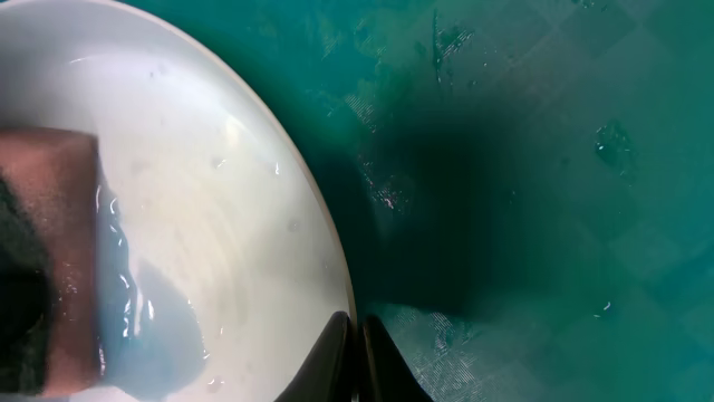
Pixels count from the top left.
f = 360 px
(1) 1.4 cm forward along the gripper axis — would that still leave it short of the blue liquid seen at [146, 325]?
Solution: Yes
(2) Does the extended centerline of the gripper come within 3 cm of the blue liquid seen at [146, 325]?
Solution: No
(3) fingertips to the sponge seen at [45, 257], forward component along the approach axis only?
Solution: 3.3 cm
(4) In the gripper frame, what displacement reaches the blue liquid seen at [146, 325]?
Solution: Left: 7.6 cm, down: 2.5 cm, forward: 2.8 cm
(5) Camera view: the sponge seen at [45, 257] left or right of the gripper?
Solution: Left
